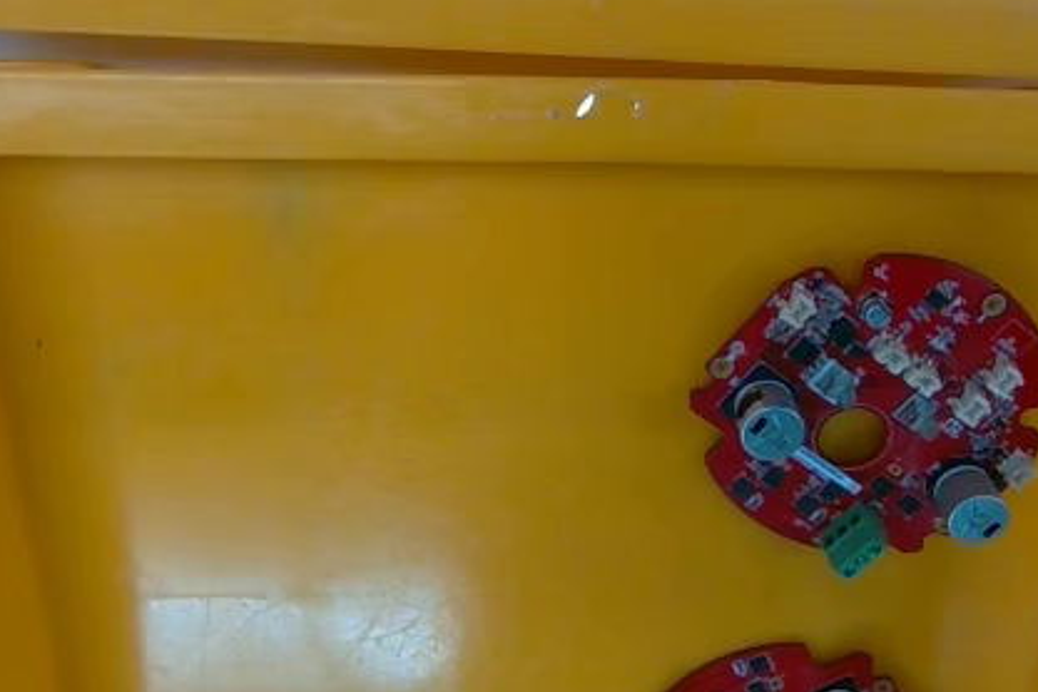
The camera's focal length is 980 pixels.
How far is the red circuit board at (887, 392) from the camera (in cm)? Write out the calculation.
Real size ≈ 9.1 cm
Edge pixels: (725, 492), (1025, 309)
Size in pixels = √((1025 - 725)² + (492 - 309)²) = 351 px
Distance = focal length · real size / size in pixels = 980 · 9.1 / 351 = 25.4 cm
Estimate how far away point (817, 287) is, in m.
0.24
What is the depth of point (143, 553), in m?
0.27
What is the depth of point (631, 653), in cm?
29.6
